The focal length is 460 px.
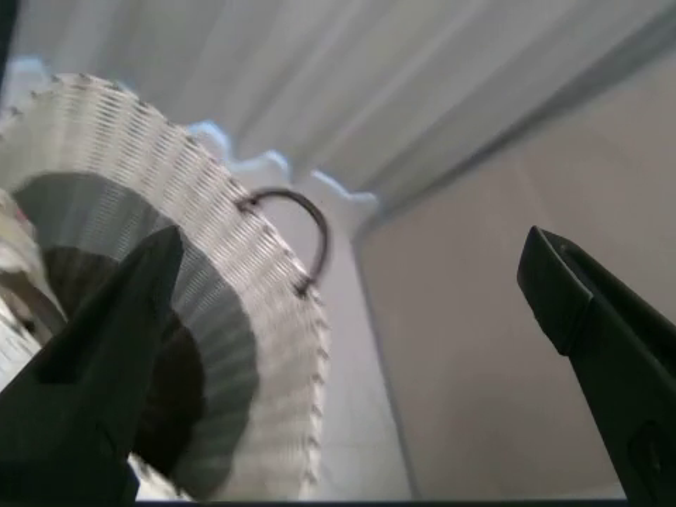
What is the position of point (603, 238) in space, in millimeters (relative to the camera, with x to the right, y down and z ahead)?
(549, -31, 967)

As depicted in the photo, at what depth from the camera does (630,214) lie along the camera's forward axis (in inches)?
37.14

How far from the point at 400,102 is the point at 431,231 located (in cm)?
35.1

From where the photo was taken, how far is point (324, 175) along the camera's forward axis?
1.416 m

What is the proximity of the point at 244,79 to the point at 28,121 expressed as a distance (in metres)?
0.674

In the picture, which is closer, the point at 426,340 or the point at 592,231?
the point at 592,231

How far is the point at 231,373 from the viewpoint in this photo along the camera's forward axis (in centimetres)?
66.2

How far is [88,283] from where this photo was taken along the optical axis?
0.698 m

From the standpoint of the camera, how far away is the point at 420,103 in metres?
1.205

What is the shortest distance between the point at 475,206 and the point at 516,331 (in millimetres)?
331

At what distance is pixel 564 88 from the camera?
1199mm

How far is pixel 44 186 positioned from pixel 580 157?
1037 mm

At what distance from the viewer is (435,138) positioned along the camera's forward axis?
52.39 inches

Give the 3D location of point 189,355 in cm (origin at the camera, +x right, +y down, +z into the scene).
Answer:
(-24.2, 16.5, 72.8)

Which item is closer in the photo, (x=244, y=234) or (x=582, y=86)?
(x=244, y=234)

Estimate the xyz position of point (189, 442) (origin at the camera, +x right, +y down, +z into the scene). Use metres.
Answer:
(-0.223, 0.284, 0.671)

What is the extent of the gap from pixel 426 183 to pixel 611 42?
60.0 centimetres

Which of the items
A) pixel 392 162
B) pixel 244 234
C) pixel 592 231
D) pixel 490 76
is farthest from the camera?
pixel 392 162

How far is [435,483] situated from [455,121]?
0.936 meters

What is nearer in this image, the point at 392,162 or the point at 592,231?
the point at 592,231

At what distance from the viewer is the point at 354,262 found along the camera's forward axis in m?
1.367

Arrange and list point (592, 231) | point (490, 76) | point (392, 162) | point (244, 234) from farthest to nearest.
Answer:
point (392, 162), point (490, 76), point (592, 231), point (244, 234)

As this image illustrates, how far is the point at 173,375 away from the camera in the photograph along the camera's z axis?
2.356ft
